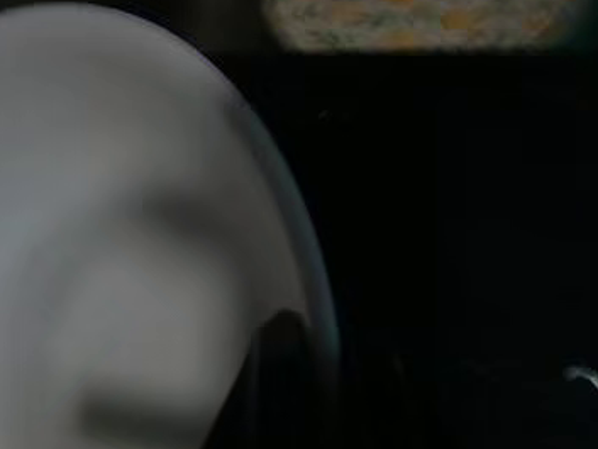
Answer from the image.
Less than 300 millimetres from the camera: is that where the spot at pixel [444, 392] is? Yep.
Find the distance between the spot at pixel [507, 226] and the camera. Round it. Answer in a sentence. In camera coordinates, the spot at pixel [507, 226] has a depth of 16 centimetres.
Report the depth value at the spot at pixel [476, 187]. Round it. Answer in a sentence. The spot at pixel [476, 187] has a depth from the camera of 17 centimetres.
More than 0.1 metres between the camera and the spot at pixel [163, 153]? Yep.
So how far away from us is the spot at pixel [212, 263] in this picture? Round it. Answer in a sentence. In this image, the depth of the spot at pixel [212, 263] is roughly 13 centimetres.
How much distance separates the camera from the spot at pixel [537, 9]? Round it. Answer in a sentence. From the viewpoint of this photo, the spot at pixel [537, 9] is 37 centimetres away.
